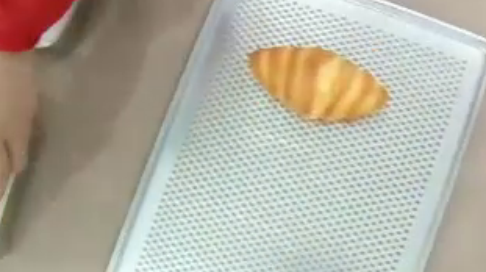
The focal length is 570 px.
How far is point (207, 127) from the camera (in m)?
0.60
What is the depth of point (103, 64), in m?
0.61
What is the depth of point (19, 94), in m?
0.47
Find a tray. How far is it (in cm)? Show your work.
Pixel: (243, 266)
Edge pixels: (165, 123), (437, 226)
Span in pixels = sqrt((437 - 165)^2 + (226 - 123)^2) = 291 px
Actual span ≈ 30.8 cm
Distance from the camera = focal length * actual span / span in pixels = 570 * 30.8 / 291 = 60.3 cm
